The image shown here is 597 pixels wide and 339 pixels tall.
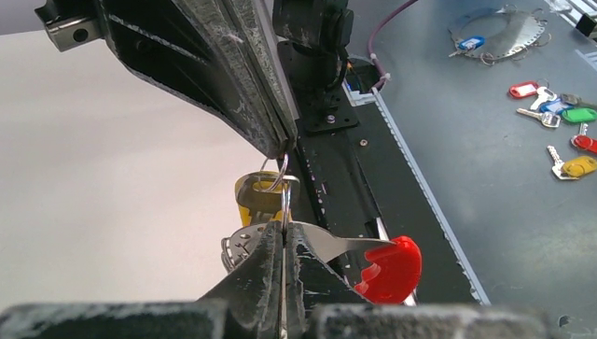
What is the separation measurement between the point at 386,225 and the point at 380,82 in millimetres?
234

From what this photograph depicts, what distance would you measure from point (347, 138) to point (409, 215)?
12.9 cm

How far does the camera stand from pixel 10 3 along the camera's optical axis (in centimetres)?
68.2

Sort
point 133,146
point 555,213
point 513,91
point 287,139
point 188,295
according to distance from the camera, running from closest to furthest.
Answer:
point 287,139
point 188,295
point 555,213
point 133,146
point 513,91

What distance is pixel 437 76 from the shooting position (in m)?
0.591

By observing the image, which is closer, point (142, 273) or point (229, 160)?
point (142, 273)

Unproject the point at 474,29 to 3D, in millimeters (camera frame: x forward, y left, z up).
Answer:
(663, -285, 227)

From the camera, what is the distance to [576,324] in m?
0.367

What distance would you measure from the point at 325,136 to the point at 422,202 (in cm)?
14.6

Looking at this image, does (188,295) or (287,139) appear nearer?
(287,139)

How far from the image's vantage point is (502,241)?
421 mm

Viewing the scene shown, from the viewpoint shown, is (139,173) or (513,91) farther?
(513,91)

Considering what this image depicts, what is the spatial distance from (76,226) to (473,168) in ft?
1.515

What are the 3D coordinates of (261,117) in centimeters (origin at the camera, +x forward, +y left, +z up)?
(13.7, 1.3, 1.8)

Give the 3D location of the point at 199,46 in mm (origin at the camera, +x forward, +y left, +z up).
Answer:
(139, 34, 43)

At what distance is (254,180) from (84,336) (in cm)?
12.9

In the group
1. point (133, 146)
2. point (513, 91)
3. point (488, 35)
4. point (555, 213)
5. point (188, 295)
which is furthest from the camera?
point (488, 35)

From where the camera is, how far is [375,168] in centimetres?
48.0

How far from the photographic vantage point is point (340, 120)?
1.722 ft

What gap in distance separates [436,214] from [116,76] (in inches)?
19.11

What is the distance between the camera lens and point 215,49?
129 millimetres

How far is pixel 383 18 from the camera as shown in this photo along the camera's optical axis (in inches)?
27.07

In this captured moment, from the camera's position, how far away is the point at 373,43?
25.25 inches
